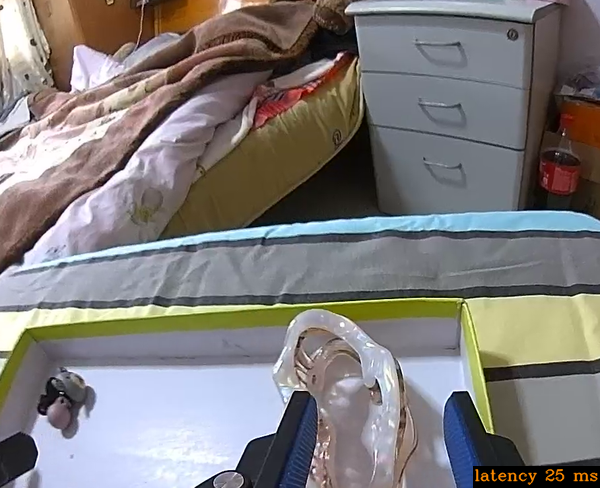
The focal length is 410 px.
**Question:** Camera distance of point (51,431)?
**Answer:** 19.9cm

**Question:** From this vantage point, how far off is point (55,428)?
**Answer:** 19.5cm

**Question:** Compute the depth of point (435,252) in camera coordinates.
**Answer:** 23.9cm

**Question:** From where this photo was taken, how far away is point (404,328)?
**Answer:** 18.0cm

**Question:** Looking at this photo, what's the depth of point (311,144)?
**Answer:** 88.0cm

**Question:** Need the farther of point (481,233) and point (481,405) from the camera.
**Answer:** point (481,233)

